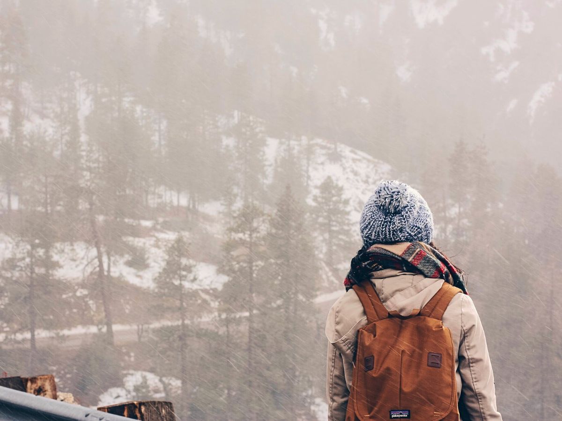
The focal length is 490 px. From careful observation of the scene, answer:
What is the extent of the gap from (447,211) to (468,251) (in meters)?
4.34

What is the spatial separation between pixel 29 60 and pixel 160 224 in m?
29.6

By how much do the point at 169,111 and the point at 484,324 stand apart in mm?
40664

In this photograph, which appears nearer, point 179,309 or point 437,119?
point 179,309

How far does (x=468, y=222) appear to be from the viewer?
4494cm

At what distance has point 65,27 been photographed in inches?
2822

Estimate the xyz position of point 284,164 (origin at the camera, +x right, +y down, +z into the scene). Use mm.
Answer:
(465, -5383, 57062)

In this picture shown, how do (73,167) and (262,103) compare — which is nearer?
(73,167)

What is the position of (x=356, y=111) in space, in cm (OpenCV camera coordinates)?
(1200, -1589, 7806)

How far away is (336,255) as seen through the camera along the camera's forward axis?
44125 millimetres

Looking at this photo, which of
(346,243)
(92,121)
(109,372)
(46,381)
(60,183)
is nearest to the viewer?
(46,381)

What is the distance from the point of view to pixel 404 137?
68.6 m

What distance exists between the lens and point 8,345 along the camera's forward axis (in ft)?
105

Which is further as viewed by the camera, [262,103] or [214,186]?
[262,103]

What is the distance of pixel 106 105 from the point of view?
5391cm

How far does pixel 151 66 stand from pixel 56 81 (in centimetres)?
1263

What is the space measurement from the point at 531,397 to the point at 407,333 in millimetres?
36670

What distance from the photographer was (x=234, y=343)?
3192cm

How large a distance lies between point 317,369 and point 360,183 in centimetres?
3064

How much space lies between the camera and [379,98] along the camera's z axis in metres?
77.1

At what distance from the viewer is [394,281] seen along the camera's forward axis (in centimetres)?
168

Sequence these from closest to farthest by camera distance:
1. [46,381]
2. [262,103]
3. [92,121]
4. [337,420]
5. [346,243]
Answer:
[337,420] → [46,381] → [346,243] → [92,121] → [262,103]

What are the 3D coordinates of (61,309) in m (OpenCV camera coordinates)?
(-15.54, 7.01, 34.62)
